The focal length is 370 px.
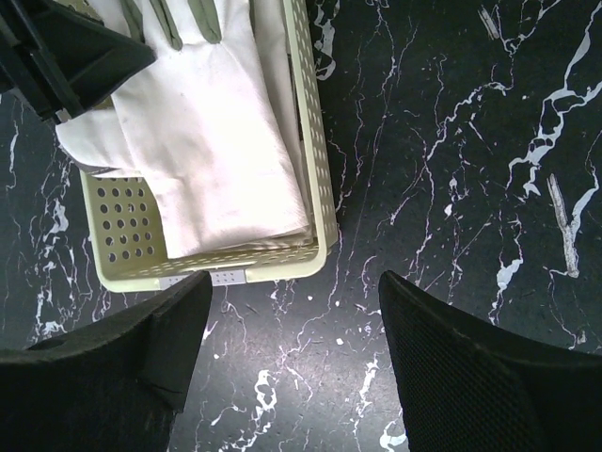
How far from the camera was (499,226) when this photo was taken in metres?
0.295

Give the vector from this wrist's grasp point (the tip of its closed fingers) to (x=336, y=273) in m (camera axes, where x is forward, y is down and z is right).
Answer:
(0.191, 0.020, 0.034)

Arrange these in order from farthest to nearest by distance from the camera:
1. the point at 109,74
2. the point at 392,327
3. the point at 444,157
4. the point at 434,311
the point at 444,157, the point at 109,74, the point at 392,327, the point at 434,311

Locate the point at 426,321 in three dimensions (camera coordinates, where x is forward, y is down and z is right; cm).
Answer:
(9.5, 2.4, 3.2)

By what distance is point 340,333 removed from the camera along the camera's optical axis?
34.4cm

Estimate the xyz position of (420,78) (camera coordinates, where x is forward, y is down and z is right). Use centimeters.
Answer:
(30.3, -12.5, 9.9)

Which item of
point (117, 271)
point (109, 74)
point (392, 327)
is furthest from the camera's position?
point (117, 271)

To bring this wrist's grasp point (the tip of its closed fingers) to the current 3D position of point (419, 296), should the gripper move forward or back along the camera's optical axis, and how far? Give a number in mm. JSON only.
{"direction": "back", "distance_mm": 37}

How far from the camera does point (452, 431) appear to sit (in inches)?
3.12

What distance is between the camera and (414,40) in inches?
11.91

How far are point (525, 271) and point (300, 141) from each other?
0.211 m

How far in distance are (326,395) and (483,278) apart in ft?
0.595

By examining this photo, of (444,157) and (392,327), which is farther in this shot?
(444,157)

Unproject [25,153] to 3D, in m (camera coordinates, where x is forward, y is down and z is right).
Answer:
(0.452, -0.095, -0.342)

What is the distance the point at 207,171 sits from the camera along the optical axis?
0.317 meters

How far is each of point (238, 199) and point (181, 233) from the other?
5.6 cm

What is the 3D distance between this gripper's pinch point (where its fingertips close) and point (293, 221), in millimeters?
143

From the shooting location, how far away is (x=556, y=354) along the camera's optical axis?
0.067 meters

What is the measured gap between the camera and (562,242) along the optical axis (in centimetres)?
28.2

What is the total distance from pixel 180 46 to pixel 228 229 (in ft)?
0.501

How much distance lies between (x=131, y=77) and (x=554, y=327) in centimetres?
39.6

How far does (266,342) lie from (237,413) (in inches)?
3.55

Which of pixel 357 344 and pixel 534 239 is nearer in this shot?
pixel 534 239

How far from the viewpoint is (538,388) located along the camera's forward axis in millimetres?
51

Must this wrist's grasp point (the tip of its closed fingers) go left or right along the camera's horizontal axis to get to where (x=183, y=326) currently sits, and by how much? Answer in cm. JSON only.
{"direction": "left", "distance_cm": 3.4}

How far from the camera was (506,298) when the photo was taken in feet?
0.976
